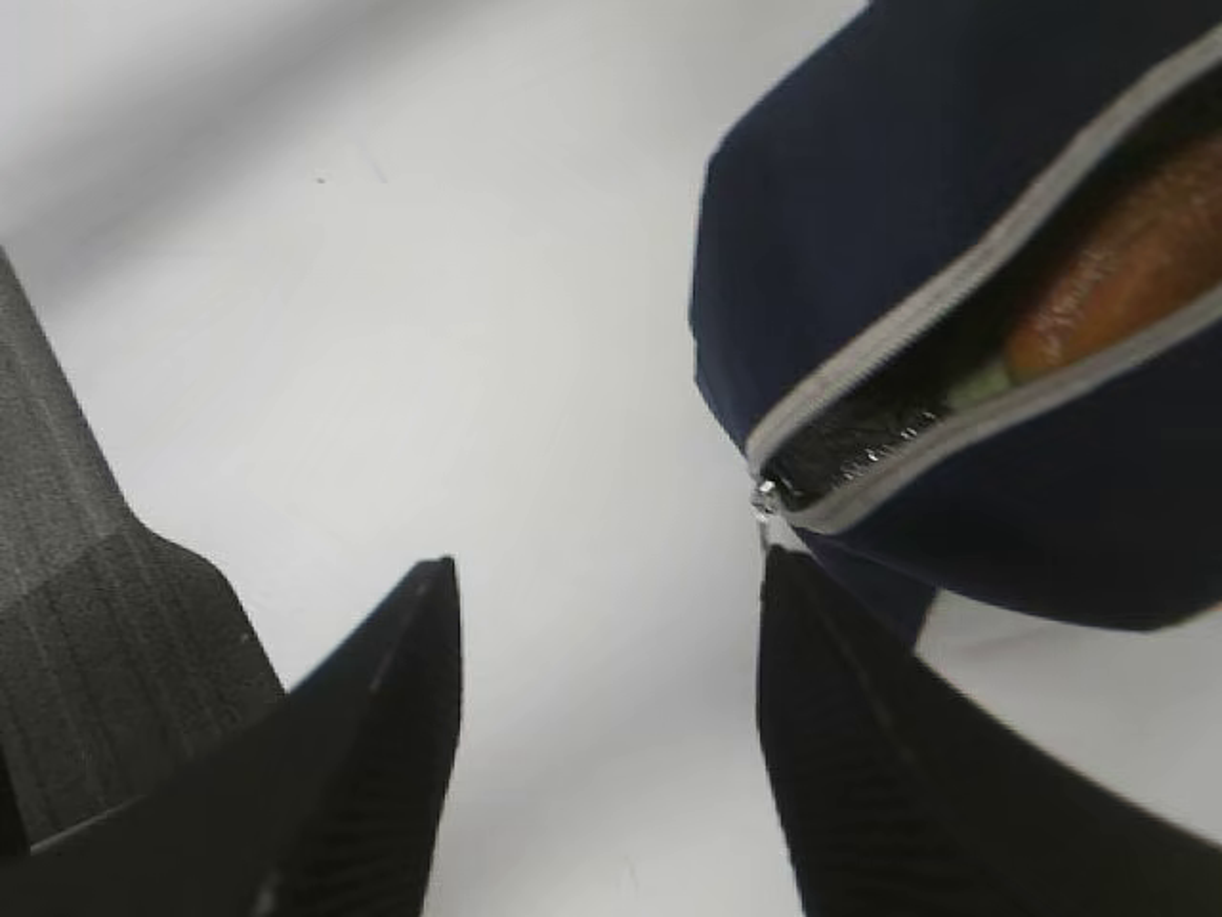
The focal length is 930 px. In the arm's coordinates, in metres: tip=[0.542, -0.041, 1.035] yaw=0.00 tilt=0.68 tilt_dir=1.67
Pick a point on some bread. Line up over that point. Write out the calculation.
Bread: at (1127, 258)
Where the gripper would land: (652, 649)
Gap right in the image ≈ 0.138 m
Gap up in the image ≈ 0.102 m
Image right, in the arm's axes = (cos(yaw), sin(yaw)) = (cos(0.00), sin(0.00)) = (1.000, 0.000)
Image up, in the arm's axes = (-sin(yaw), cos(yaw)) = (0.000, 1.000)
Move = gap right × image right + gap up × image up = 0.138 × (1.000, 0.000) + 0.102 × (0.000, 1.000) = (0.138, 0.102) m
New position = tip + move = (0.542, -0.041) + (0.138, 0.102) = (0.680, 0.061) m
Distance to move = √(0.138² + 0.102²) = 0.172 m
Lined up already (within 0.02 m)? 0.172 ≥ 0.02, so no
